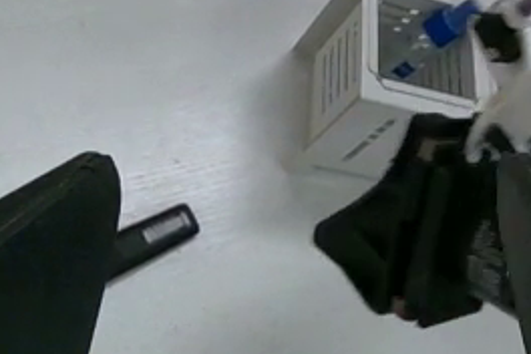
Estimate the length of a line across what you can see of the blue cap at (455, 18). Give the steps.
Actual size ~ 3.9 cm
Edges: (429, 35), (477, 5)
Apparent size = sqrt((477 - 429)**2 + (35 - 5)**2) = 57 px
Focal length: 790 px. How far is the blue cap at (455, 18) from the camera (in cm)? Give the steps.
Depth = focal length * actual size / apparent size = 790 * 3.9 / 57 = 54.1 cm
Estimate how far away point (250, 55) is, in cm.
61.8
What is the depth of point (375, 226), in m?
0.396
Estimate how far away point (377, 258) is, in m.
0.392
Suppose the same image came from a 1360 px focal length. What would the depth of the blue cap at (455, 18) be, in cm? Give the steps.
Depth = focal length * actual size / apparent size = 1360 * 3.9 / 57 = 93.1 cm
